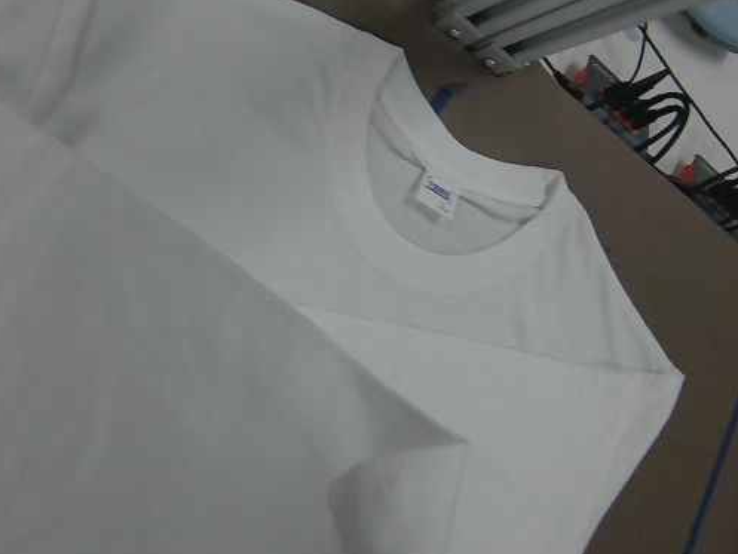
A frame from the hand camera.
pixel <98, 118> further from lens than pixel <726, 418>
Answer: No
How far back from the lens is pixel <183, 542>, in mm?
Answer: 277
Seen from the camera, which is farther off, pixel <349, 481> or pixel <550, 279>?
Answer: pixel <550, 279>
